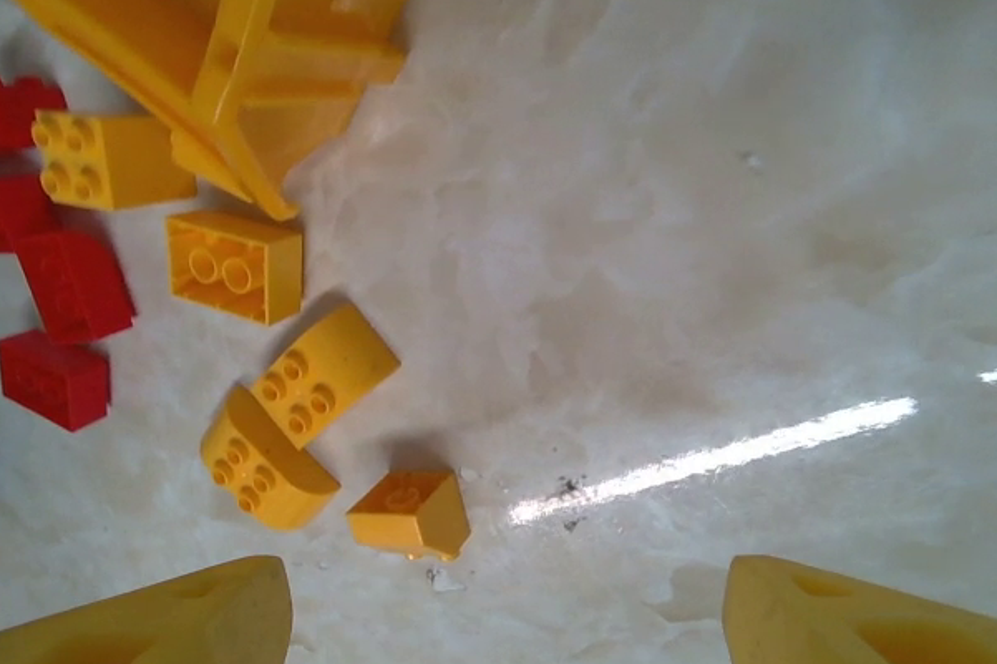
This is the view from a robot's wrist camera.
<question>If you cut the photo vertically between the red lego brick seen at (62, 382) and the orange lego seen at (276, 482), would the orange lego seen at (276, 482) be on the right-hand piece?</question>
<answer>yes</answer>
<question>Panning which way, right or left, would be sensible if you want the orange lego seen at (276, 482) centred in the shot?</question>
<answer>left</answer>
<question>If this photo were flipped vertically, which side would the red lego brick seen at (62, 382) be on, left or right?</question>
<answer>left</answer>
